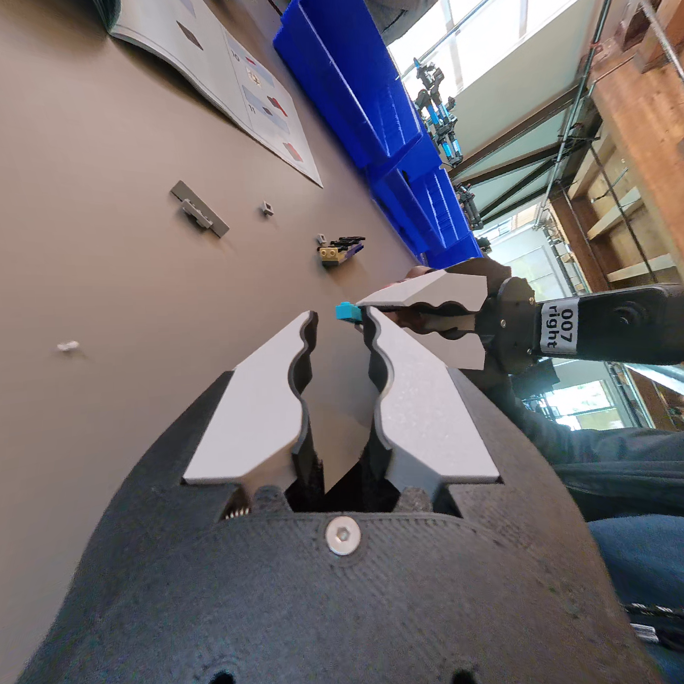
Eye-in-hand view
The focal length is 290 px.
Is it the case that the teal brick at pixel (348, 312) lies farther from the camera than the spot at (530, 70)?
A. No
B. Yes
A.
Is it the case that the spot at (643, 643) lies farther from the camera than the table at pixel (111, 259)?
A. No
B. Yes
B.
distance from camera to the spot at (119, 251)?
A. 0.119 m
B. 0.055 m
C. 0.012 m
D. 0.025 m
A.
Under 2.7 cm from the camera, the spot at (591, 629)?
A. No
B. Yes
A.
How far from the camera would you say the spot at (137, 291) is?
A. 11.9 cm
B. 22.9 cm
A.
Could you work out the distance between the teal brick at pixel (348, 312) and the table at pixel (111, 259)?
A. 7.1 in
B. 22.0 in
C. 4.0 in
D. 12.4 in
C.
